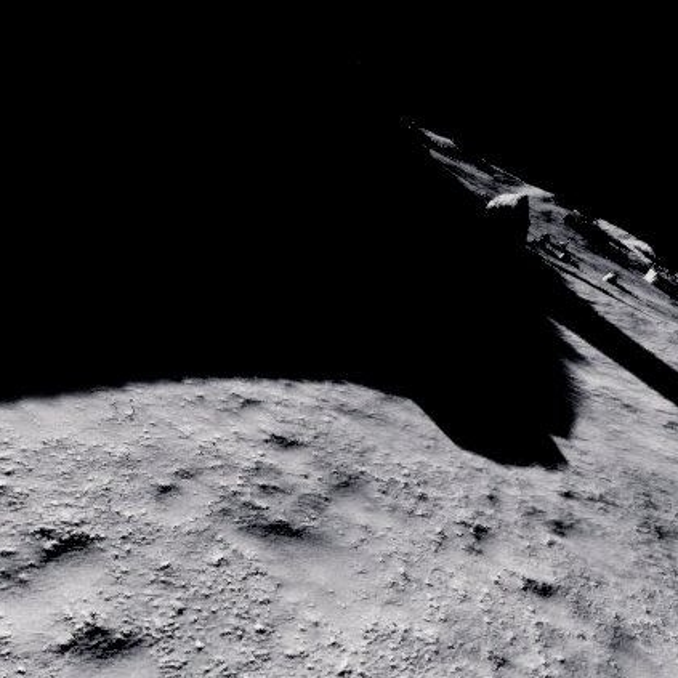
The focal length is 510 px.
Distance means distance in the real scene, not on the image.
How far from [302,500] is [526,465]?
6.41m

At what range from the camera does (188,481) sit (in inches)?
233

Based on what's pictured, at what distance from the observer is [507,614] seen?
6.22 m

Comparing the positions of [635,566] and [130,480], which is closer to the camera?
[130,480]

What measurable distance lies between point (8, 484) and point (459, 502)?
21.2 feet

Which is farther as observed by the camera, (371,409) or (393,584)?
(371,409)

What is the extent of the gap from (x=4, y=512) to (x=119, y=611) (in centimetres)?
154

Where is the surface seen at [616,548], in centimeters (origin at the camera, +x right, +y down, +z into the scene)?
(499, 389, 935)

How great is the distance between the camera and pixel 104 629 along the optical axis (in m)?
3.85

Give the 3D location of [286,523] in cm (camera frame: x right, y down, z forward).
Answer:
(-66, 229, 600)

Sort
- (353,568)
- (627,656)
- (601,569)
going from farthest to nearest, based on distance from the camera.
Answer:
1. (601,569)
2. (627,656)
3. (353,568)

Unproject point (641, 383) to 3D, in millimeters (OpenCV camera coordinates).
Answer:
(12889, 2195, 23128)

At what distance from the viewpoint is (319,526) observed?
6.21m

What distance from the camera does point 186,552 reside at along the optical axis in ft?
16.2

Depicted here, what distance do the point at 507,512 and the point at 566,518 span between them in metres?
1.64

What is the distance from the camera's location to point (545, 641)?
607 cm

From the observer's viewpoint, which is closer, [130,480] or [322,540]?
[130,480]

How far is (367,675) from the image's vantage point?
453cm

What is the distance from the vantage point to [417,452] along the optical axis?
30.6ft

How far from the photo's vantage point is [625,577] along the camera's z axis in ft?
27.9

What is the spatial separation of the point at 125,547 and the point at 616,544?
886cm

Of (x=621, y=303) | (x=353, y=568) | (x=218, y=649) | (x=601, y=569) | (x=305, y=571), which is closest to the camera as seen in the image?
(x=218, y=649)

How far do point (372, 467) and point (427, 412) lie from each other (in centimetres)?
354
